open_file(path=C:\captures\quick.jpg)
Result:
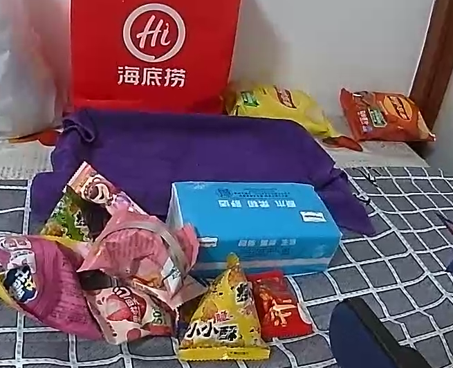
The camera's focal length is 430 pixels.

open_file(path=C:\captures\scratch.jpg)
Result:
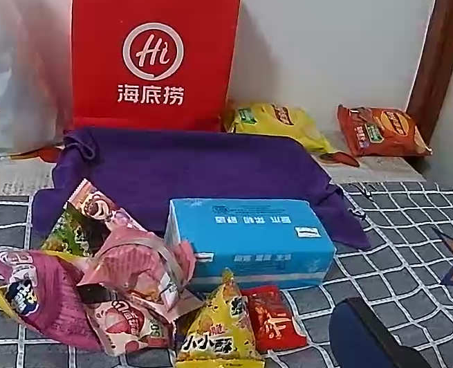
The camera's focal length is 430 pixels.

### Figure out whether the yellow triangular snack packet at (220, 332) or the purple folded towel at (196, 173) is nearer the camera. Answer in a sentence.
Weighing the purple folded towel at (196, 173) against the yellow triangular snack packet at (220, 332) for camera distance, the nearer is the yellow triangular snack packet.

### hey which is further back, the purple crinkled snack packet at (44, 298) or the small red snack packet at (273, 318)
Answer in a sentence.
Between the purple crinkled snack packet at (44, 298) and the small red snack packet at (273, 318), the more distant from the lens is the small red snack packet.

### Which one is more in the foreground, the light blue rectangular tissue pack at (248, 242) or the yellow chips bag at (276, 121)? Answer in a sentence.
Checking the light blue rectangular tissue pack at (248, 242) against the yellow chips bag at (276, 121), the one with less depth is the light blue rectangular tissue pack.

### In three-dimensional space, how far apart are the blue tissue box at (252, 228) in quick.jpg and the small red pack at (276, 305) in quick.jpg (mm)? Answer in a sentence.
The straight-line distance between the blue tissue box at (252, 228) in quick.jpg and the small red pack at (276, 305) in quick.jpg is 72 mm.

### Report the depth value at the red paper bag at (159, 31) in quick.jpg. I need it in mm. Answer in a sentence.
The scene depth at the red paper bag at (159, 31) in quick.jpg is 548 mm.

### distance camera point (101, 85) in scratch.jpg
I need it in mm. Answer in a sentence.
The estimated depth of point (101, 85) in scratch.jpg from the camera is 575 mm.

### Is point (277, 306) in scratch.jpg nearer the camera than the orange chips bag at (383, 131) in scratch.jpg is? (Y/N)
Y

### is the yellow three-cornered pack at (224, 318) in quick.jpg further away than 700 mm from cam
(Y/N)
N

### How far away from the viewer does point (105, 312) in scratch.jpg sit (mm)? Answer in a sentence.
Point (105, 312) in scratch.jpg sits 335 mm from the camera.

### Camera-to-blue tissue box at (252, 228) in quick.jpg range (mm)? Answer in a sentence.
From where the picture was taken, the blue tissue box at (252, 228) in quick.jpg is about 382 mm away.

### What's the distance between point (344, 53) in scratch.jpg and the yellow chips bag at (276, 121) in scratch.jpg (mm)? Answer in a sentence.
The estimated distance from the yellow chips bag at (276, 121) in scratch.jpg to point (344, 53) in scratch.jpg is 210 mm.

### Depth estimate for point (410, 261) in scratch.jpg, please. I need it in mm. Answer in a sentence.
The camera's distance to point (410, 261) in scratch.jpg comes out to 492 mm.

